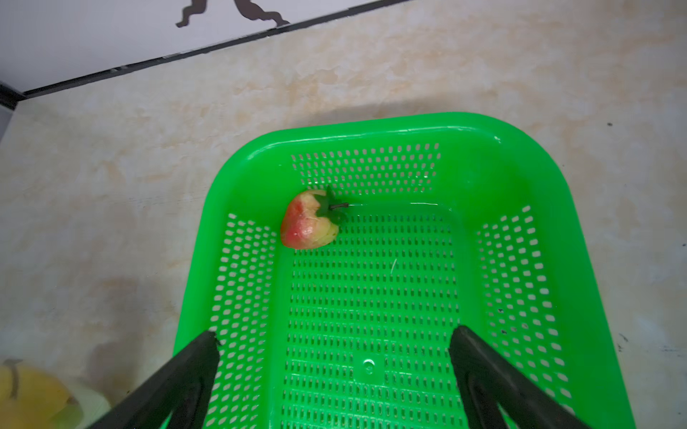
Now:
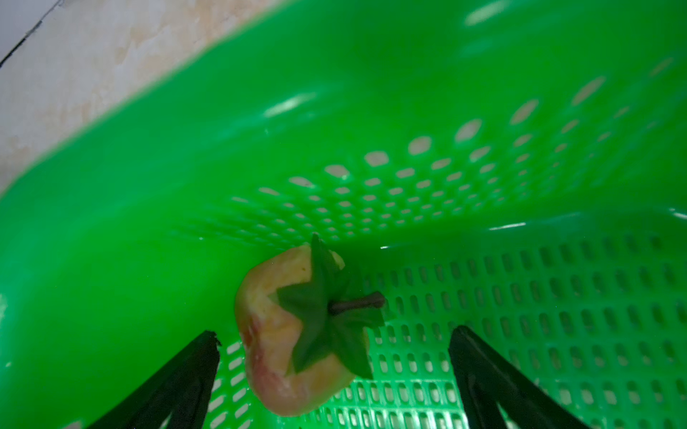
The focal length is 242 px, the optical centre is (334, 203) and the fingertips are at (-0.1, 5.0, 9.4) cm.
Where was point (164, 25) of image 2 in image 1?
[268, 87]
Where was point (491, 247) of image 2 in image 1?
[391, 211]
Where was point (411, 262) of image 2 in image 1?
[360, 213]
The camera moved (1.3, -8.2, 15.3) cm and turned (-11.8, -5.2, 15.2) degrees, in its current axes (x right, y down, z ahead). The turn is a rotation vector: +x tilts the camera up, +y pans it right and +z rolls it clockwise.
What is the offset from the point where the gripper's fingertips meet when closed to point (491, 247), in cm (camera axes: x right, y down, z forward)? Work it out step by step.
Same point in image 1: (391, 211)
Lens distortion: small
Without the rotation = (391, 211) rotated by (11.8, 5.2, -15.2) degrees = (409, 142)
Disparity in y = 142 − 247 = -105 px
Pixels from centre = 142 − 203 = -61 px
Depth = (focal length × move down − pixels from centre × move ahead) / disparity = (242 × (-8.2) − (-61) × 15.3) / (-105) = (-1984.4 − (-933.3)) / (-105) = -1051.1 / (-105) = 10.0 cm
Right of the camera = (x − centre x) × depth / focal length = (491 − 334) × 10.0 / 242 = 6.5 cm
Down from the camera = (y − centre y) × depth / focal length = (247 − 203) × 10.0 / 242 = 1.8 cm
Offset = (right, down, depth) − fingertips = (6.5, 1.8, 10.0) − (-0.1, 5.0, 9.4) = (6.6, -3.2, 0.6) cm
Would the fingertips close on that exact spot? no
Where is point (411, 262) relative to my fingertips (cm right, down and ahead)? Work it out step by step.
Same point in image 1: (360, 213)
Lens distortion: small
Without the rotation = (360, 213) rotated by (11.8, 5.2, -15.2) degrees = (378, 153)
Disparity in y = 153 − 262 = -109 px
Pixels from centre = 153 − 203 = -50 px
Depth = (focal length × move down − pixels from centre × move ahead) / disparity = (242 × (-8.2) − (-50) × 15.3) / (-109) = (-1984.4 − (-765)) / (-109) = -1219.4 / (-109) = 11.2 cm
Right of the camera = (x − centre x) × depth / focal length = (411 − 334) × 11.2 / 242 = 3.6 cm
Down from the camera = (y − centre y) × depth / focal length = (262 − 203) × 11.2 / 242 = 2.7 cm
Offset = (right, down, depth) − fingertips = (3.6, 2.7, 11.2) − (-0.1, 5.0, 9.4) = (3.7, -2.3, 1.8) cm
Would the fingertips close on that exact spot? no
